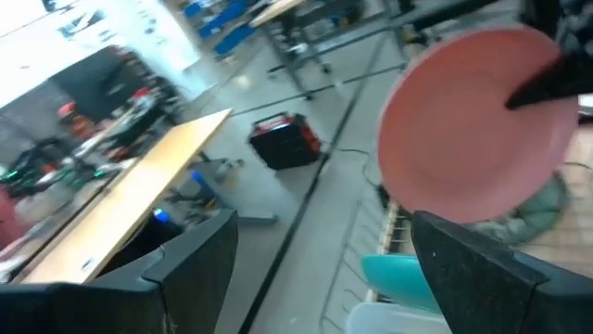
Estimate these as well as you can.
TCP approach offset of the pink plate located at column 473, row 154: 8in
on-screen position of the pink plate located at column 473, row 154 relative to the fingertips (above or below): above
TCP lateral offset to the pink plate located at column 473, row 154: 7in right
